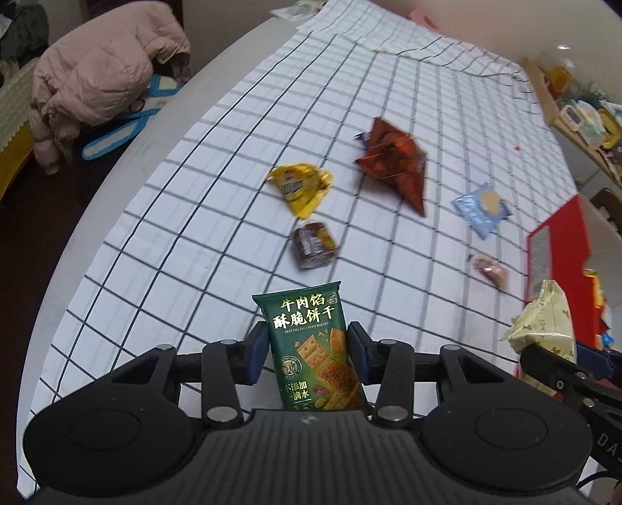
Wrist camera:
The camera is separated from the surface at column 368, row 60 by 46.9 cm.
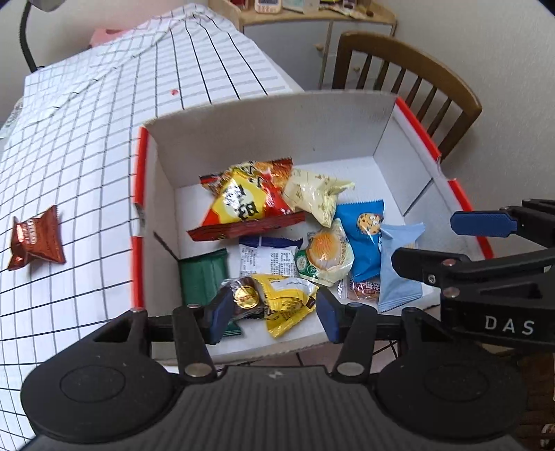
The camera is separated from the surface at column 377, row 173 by 32.8 cm.
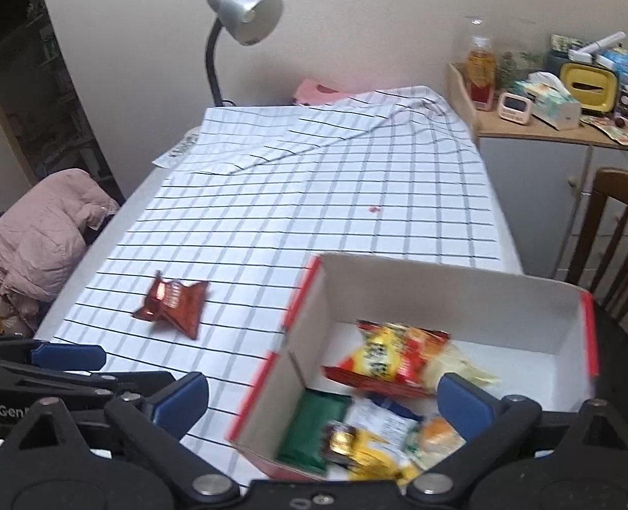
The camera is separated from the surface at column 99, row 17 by 91.6 cm.
